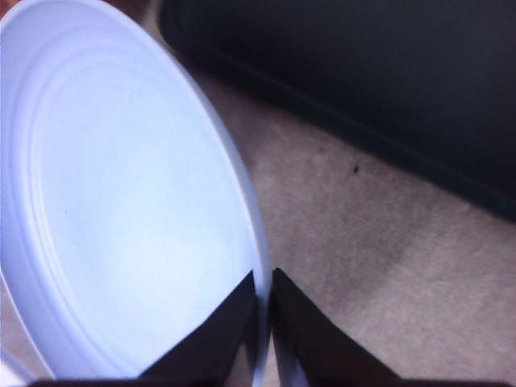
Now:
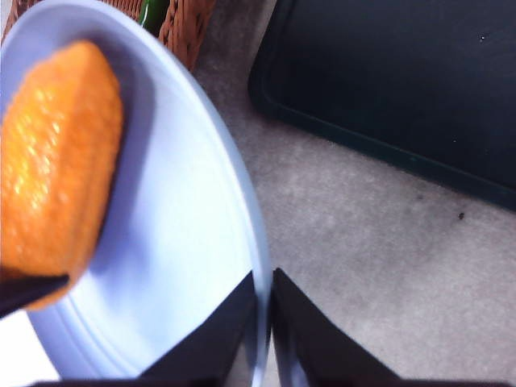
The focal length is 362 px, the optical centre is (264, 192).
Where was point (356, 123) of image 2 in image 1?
[268, 69]
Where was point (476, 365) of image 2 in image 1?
[355, 310]
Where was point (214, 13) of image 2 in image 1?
out of view
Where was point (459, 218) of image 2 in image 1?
[354, 172]
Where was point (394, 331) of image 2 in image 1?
hidden
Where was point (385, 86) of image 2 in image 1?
[300, 33]
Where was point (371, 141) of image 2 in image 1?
[281, 89]
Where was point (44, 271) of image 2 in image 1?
out of view
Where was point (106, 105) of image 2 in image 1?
out of view
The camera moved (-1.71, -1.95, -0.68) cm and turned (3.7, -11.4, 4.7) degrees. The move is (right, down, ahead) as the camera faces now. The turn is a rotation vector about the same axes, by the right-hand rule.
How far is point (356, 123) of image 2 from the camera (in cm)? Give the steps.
Match in image 1: (268, 69)
Lens distortion: small
Without the rotation = (268, 69) rotated by (-3.7, 11.4, -4.7) degrees = (331, 90)
Parallax in y = 90 - 123 = -33 px
Pixels from centre = 90 - 192 = -102 px
Depth = (focal length * move down - pixels from centre * move ahead) / parallax = (362 * (-1.95) - (-102) * (-0.68)) / (-33) = (-705.9 - 69.36) / (-33) = -775.26 / (-33) = 23.5 cm
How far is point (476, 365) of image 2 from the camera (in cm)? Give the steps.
Match in image 1: (355, 310)
Lens distortion: small
Without the rotation = (355, 310) rotated by (-3.7, 11.4, -4.7) degrees = (452, 335)
Parallax in y = 335 - 365 = -30 px
Pixels from centre = 335 - 192 = 143 px
Depth = (focal length * move down - pixels from centre * move ahead) / parallax = (362 * (-1.95) - 143 * (-0.68)) / (-30) = (-705.9 - (-97.24)) / (-30) = -608.66 / (-30) = 20.3 cm
